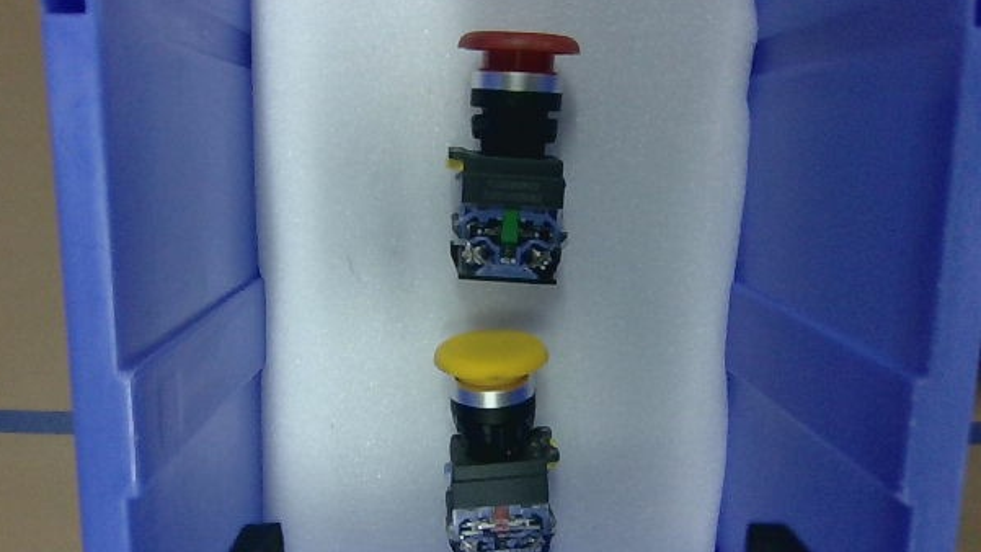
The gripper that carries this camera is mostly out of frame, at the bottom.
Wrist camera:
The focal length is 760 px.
Tell me how much farther the gripper must advance to line up with the yellow-capped button at pixel (492, 430). In mm, please. 89 mm in the pointing direction.
how far is the red-capped button at pixel (511, 151) away from the gripper tips
In mm, please. About 122 mm from the red-capped button at pixel (511, 151).
How much do the fingers need to go left or right to get in line with the yellow-capped button at pixel (492, 430)? In mm, please. Probably 4 mm to the left.
